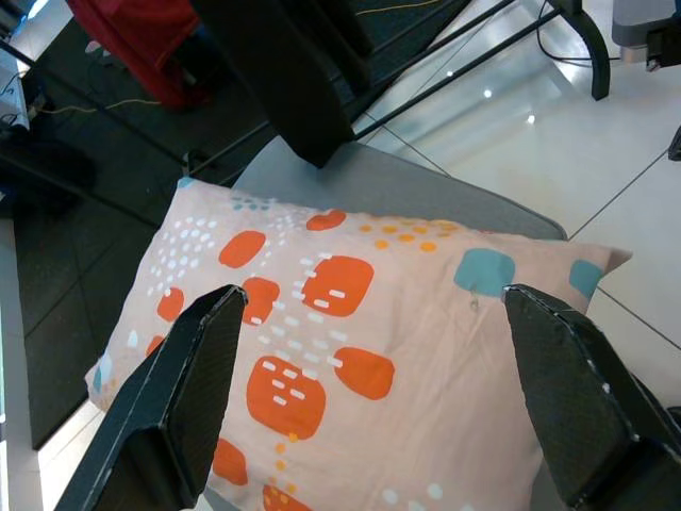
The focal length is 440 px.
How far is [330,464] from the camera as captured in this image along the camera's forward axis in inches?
13.86

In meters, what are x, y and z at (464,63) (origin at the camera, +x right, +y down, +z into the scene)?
(0.329, -0.509, 1.166)

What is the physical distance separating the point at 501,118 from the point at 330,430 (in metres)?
0.931

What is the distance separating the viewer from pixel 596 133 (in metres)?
0.922

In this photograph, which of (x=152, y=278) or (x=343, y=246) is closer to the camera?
(x=343, y=246)

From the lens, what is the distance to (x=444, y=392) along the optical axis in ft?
1.140

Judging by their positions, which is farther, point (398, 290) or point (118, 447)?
point (398, 290)

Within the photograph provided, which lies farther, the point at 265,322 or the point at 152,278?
the point at 152,278

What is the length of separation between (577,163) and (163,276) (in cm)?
84.8

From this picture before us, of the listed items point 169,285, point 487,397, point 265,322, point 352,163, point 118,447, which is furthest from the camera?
point 352,163

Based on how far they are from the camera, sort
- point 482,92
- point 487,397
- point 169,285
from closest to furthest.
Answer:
point 487,397 < point 169,285 < point 482,92

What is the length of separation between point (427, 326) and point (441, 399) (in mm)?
62

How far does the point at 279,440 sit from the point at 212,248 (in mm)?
248

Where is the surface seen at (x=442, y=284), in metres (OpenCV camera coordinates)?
(0.090, 0.029, 0.391)

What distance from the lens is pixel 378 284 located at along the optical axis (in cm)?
39.8

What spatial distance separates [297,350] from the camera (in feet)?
1.302

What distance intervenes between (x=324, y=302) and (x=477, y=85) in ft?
3.113

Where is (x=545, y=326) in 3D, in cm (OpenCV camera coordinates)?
(4.4, 1.6, 9.3)

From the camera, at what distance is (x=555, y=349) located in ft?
0.286

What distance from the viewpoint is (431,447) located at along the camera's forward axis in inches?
13.09

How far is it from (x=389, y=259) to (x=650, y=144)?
76.8 centimetres

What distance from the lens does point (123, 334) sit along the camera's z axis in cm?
53.3

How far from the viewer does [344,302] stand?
399mm
